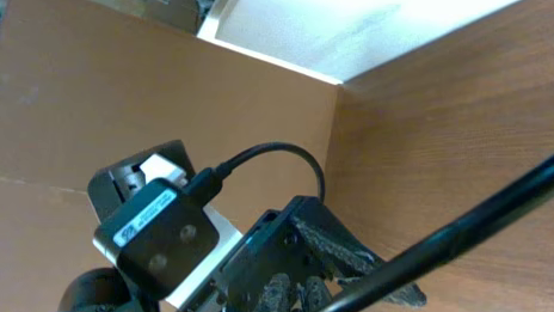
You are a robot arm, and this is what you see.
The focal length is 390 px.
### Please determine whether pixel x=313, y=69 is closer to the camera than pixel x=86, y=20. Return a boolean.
false

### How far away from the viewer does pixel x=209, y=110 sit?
~928 mm

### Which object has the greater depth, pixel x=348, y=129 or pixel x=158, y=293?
pixel x=348, y=129

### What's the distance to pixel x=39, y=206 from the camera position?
~788 mm

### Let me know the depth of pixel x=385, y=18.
~706 mm

